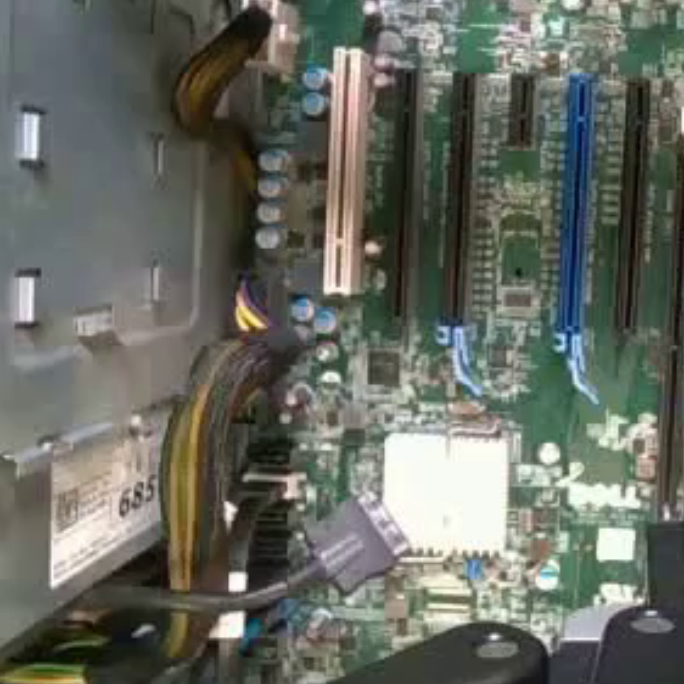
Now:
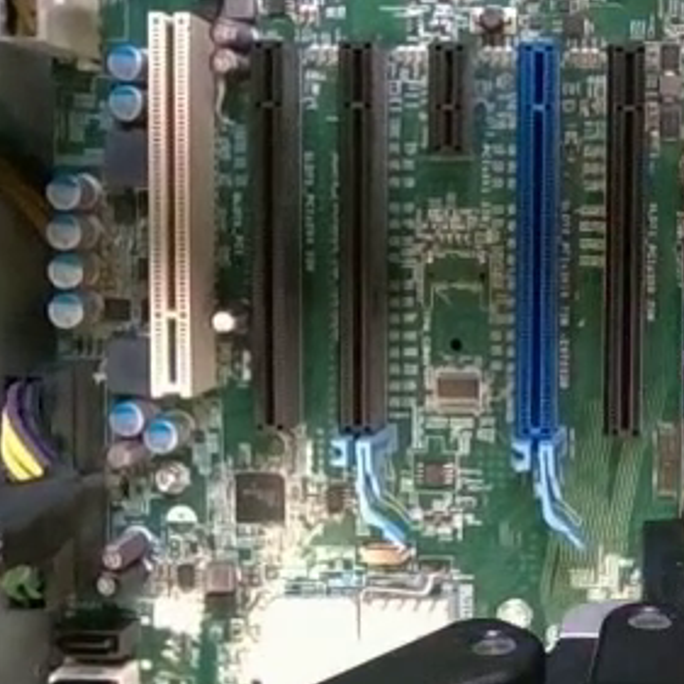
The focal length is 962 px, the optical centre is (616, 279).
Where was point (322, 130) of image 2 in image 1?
[438, 127]
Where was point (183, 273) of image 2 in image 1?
[347, 216]
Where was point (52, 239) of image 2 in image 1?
[261, 190]
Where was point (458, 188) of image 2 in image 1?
[525, 169]
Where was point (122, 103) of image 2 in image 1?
[310, 104]
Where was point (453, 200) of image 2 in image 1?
[521, 177]
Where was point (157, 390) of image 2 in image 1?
[327, 290]
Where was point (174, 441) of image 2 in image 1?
[332, 326]
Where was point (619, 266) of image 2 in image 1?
[628, 224]
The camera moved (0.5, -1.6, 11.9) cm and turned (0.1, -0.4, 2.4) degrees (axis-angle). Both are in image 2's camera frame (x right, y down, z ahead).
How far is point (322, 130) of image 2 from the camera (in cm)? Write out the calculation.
Match in image 1: (438, 127)
Lens distortion: small
Without the rotation = (438, 127) rotated by (-0.1, 0.4, -2.4) degrees = (439, 136)
Disparity in x = 439 - 322 = 117 px
Pixels from centre = 439 - 616 = -177 px
Depth = (focal length · move right - pixels from centre · move ahead) / disparity = (962 · 0.5 - (-177) · 11.9) / 117 = (481 - (-2106.3)) / 117 = 2587.3 / 117 = 22.1 cm
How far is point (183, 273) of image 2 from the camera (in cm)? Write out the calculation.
Match in image 1: (347, 216)
Lens distortion: small
Without the rotation = (347, 216) rotated by (-0.1, 0.4, -2.4) degrees = (352, 229)
Disparity in x = 352 - 183 = 169 px
Pixels from centre = 352 - 616 = -264 px
Depth = (focal length · move right - pixels from centre · move ahead) / disparity = (962 · 0.5 - (-264) · 11.9) / 169 = (481 - (-3141.6)) / 169 = 3622.6 / 169 = 21.4 cm
